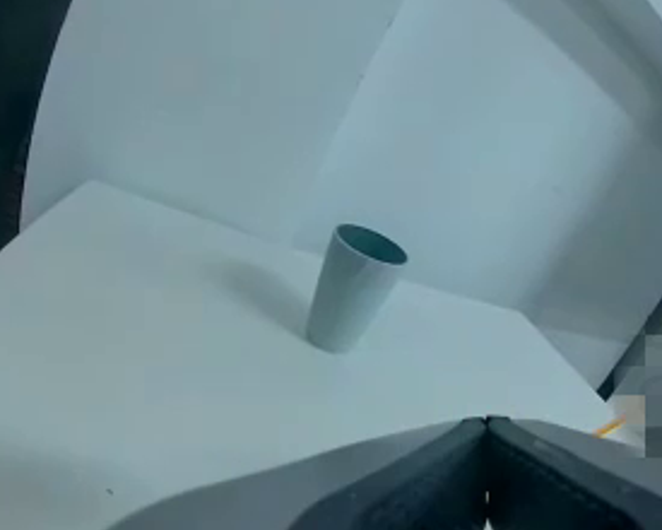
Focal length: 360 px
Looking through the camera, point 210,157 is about fifty centimetres away.
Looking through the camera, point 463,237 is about seventy-nine centimetres away.
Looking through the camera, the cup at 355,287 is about thirty-four centimetres away.
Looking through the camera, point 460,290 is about eighty-six centimetres away.
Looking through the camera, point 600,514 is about five centimetres away.
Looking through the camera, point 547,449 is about seven centimetres away.
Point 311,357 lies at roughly thirty-seven centimetres from the camera.
